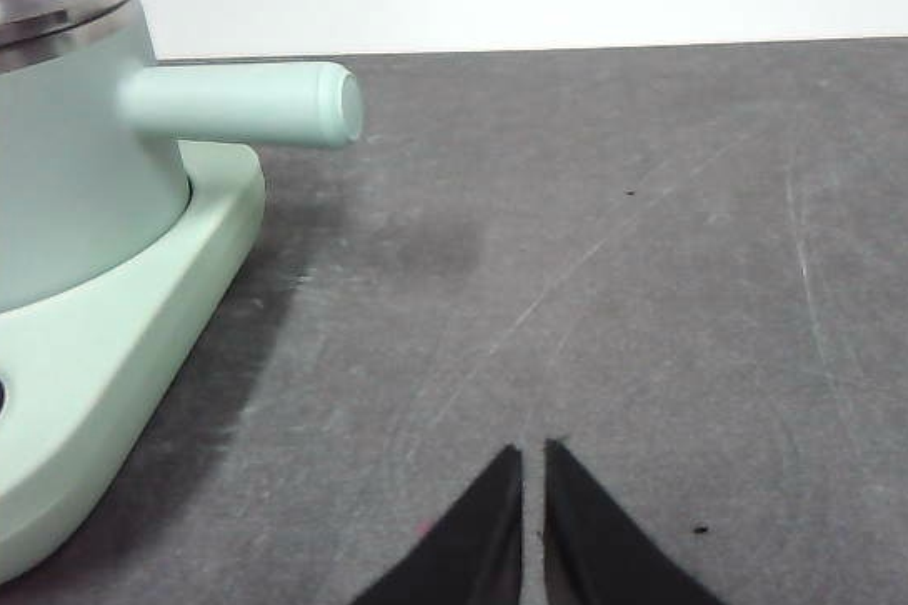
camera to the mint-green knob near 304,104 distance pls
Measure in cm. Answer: about 26.2 cm
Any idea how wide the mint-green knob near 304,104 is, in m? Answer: about 0.028 m
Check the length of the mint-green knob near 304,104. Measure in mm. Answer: about 84 mm
